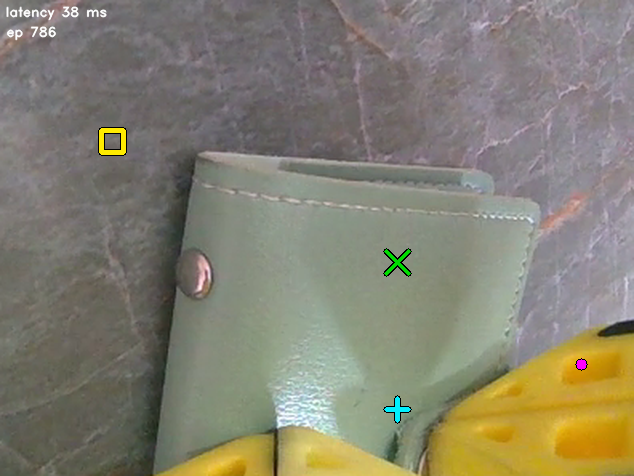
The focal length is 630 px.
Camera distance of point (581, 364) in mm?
118 mm
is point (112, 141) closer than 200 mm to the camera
yes
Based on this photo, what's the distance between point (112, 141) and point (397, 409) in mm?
65 mm
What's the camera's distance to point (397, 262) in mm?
99 mm
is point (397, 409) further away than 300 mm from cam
no
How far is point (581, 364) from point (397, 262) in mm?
45 mm
